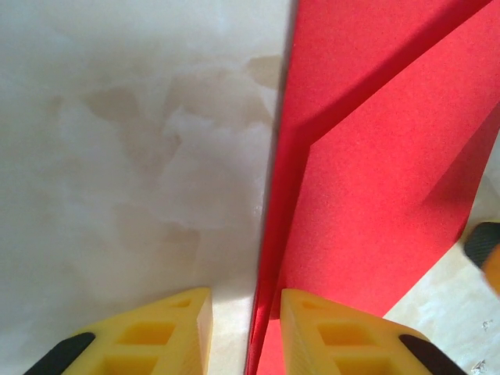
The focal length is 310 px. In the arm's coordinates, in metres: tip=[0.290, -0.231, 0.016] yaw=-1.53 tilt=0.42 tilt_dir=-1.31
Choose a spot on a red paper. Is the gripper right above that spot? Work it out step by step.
Red paper: at (384, 194)
Going straight down, the gripper lands at: (242, 294)
Error right in the image ≈ 0.051 m
Error up in the image ≈ 0.027 m
Image right, in the arm's axes = (cos(yaw), sin(yaw)) = (cos(-1.53), sin(-1.53)) = (0.041, -0.999)
Image up, in the arm's axes = (-sin(yaw), cos(yaw)) = (0.999, 0.041)
Move = error right · image right + error up · image up = 0.051 · (0.041, -0.999) + 0.027 · (0.999, 0.041) = (0.029, -0.050) m
New position = tip + move = (0.290, -0.231) + (0.029, -0.050) = (0.319, -0.281) m
Distance to move = √(0.029² + (-0.050)²) = 0.058 m
Lined up (within 0.02 m)? 0.058 ≥ 0.02, so no
